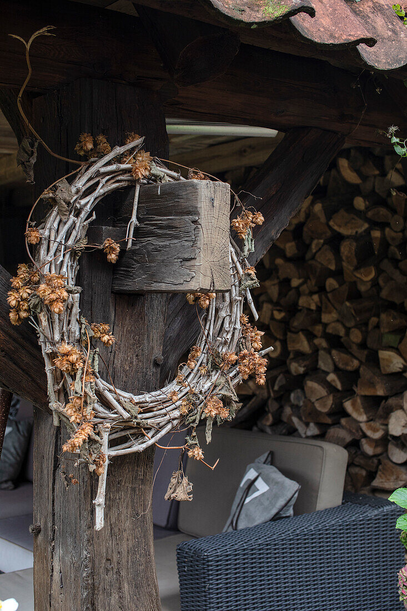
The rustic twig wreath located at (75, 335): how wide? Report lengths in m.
0.41
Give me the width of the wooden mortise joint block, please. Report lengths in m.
0.21
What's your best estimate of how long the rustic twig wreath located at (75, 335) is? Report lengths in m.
0.69
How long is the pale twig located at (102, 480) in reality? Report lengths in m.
0.19
